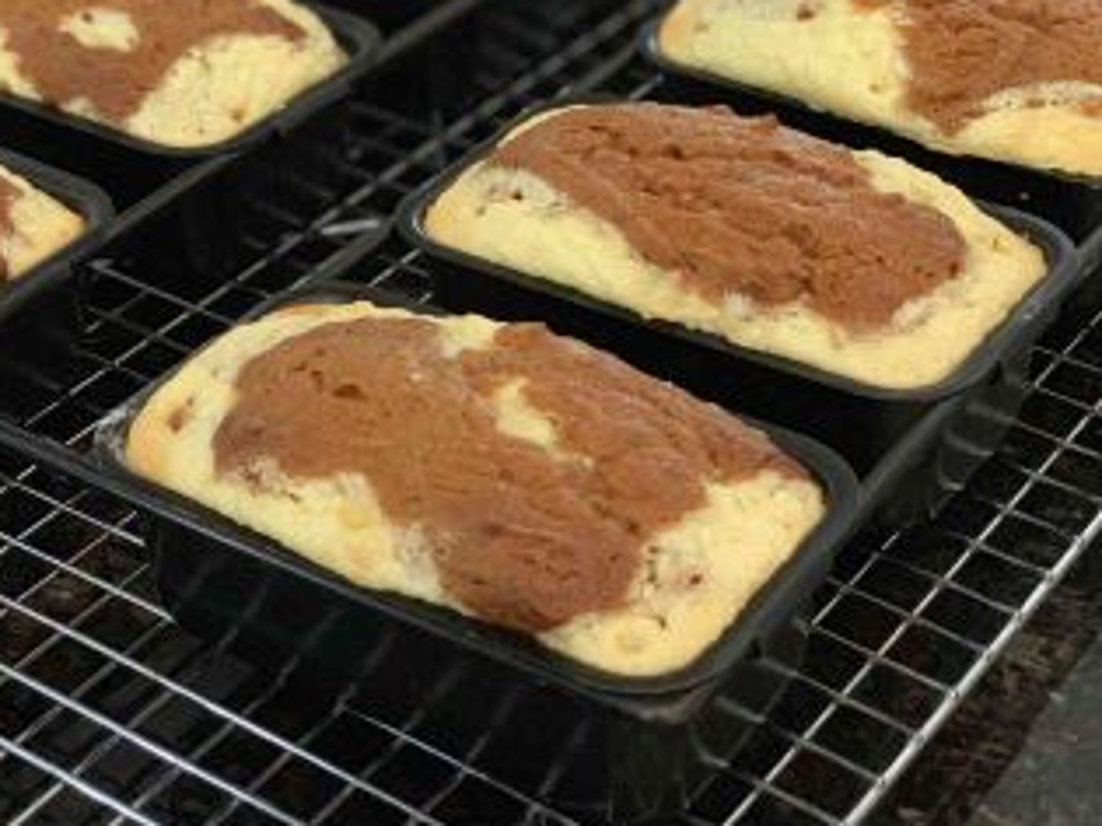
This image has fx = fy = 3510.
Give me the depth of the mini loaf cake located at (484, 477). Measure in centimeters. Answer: 47.6 centimeters
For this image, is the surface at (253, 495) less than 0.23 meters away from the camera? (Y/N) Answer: N
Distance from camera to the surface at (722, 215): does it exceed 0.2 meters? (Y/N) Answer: Y
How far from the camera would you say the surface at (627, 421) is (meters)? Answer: 0.487 meters
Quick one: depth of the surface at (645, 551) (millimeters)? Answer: 468 millimeters
